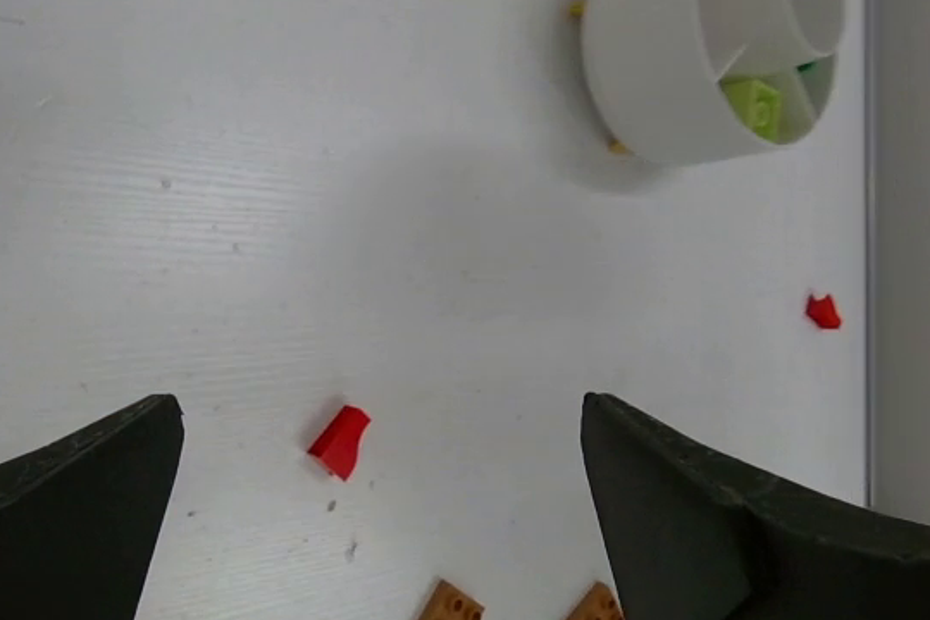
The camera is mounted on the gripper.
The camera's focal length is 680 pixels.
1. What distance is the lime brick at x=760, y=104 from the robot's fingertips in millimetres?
359 millimetres.
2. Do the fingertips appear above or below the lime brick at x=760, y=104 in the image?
Below.
